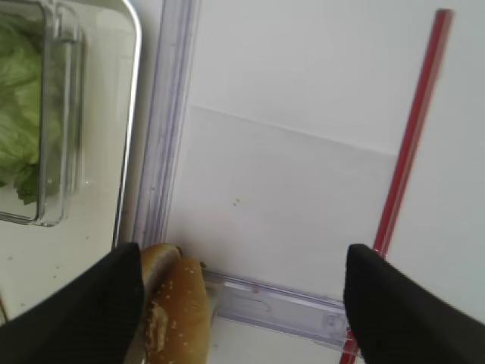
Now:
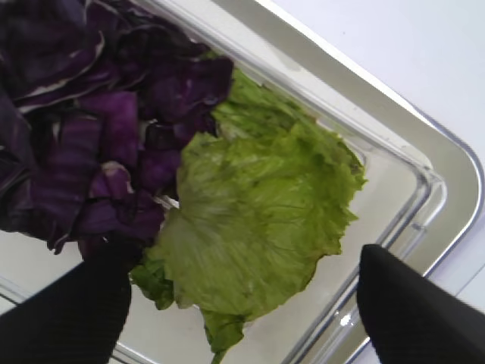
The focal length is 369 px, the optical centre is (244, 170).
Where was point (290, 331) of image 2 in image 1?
[107, 179]
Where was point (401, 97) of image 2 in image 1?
out of view
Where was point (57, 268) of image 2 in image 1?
out of view
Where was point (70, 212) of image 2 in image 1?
out of view
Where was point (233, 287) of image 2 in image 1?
[6, 140]
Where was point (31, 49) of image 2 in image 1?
out of view
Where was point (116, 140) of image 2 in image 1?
out of view
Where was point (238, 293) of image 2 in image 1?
[12, 142]
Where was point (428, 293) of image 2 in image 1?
on the gripper
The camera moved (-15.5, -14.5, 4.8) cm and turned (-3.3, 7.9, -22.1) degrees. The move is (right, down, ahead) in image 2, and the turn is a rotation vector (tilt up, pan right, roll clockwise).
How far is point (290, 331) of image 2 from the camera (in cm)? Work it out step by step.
Match in image 1: (107, 179)
Lens distortion: small
With the camera's turn undone = (107, 179) rotated by (3.3, -7.9, 22.1) degrees = (58, 92)
Shift in y = 92 - 331 = -239 px
Pixels from centre = 92 - 170 = -78 px
Depth = (focal length * move down - pixels from centre * move ahead) / shift = (369 * (-14.5) - (-78) * 4.8) / (-239) = (-5350.5 - (-374.4)) / (-239) = -4976.1 / (-239) = 20.8 cm
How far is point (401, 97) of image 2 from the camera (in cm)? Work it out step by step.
Match in image 1: out of view, so can't triangulate
Depth by eye ≈ 16.6 cm
